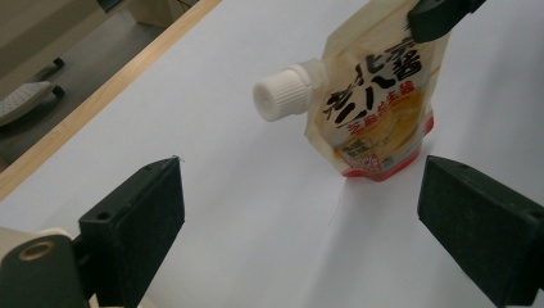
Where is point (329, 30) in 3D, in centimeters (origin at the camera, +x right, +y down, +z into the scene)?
(7.3, -16.0, 35.8)

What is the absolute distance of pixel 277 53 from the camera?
356mm

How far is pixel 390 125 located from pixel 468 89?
0.14 m

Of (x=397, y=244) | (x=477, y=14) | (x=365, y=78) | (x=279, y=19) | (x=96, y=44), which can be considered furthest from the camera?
(x=96, y=44)

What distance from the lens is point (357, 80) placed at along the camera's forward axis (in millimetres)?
138

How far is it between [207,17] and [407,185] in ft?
1.30

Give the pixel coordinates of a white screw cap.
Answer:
(280, 95)

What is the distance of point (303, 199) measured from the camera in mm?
239

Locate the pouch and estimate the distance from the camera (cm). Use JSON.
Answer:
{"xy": [377, 109], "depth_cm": 16.1}

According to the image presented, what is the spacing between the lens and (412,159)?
23.0 centimetres

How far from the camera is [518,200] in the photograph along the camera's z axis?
64mm

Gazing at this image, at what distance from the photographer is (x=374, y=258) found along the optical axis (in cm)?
20.1

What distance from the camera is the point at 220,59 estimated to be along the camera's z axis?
0.38m

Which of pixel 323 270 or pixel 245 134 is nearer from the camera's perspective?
pixel 323 270

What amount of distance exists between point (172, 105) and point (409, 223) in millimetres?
289

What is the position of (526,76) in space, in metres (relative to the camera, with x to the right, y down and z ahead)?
(0.232, -0.071, 0.252)

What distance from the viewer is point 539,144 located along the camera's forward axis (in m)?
0.22

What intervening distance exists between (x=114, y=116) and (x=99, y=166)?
7.8cm

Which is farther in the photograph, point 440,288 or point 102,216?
point 440,288
